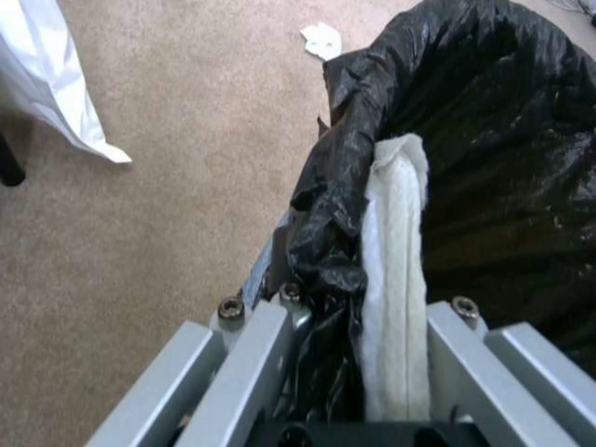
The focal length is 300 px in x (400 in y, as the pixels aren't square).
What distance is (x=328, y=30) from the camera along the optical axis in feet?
2.614

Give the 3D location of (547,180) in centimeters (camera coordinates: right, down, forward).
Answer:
(14.7, -1.9, 17.4)

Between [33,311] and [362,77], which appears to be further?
[33,311]

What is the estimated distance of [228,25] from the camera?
2.359 ft

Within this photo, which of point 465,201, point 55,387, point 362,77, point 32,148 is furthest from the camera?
point 32,148

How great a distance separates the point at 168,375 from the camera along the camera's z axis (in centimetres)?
7.5

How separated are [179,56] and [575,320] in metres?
0.679

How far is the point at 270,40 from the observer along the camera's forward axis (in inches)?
29.02

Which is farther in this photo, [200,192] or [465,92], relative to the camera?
[200,192]

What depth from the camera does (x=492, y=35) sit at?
14.3 centimetres

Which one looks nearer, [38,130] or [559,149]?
[559,149]

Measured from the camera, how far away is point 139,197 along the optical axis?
0.463 metres

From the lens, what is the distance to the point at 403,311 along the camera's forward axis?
9.2 cm

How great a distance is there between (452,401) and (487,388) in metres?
0.014

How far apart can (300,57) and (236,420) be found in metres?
0.754

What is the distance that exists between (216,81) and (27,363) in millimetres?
464

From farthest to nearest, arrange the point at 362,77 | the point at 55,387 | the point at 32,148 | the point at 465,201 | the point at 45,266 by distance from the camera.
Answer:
1. the point at 32,148
2. the point at 45,266
3. the point at 55,387
4. the point at 465,201
5. the point at 362,77

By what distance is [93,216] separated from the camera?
431 mm

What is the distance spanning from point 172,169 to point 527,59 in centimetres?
47.7

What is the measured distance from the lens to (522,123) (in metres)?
0.167

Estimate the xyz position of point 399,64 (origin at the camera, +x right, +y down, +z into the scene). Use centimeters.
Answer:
(4.5, -5.2, 13.0)

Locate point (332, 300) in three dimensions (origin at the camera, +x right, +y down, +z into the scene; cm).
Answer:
(1.2, 1.9, 9.8)

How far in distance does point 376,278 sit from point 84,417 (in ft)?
1.240
